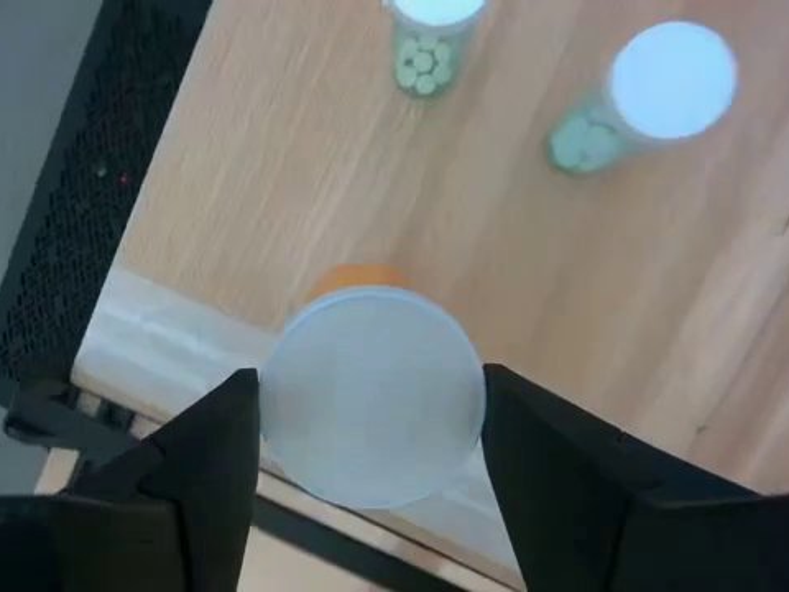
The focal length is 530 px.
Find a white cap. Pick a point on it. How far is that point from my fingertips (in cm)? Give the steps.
Where the fingertips would meet: pixel (365, 394), depth: about 11.0 cm
White cap: pixel (674, 71), depth: about 11.9 cm
Forward = object depth - fingertip depth = 11.9 - 11.0 = 0.9 cm
Right of the fingertips: about 7.1 cm
Down from the fingertips: about -7.1 cm
Straight-line distance = sqrt(forward^2 + right^2 + down^2) = sqrt(0.9^2 + 7.1^2 + (-7.1)^2) = 10.1 cm
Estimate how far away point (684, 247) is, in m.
0.176
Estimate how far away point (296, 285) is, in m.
0.194
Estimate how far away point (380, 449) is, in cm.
10.8
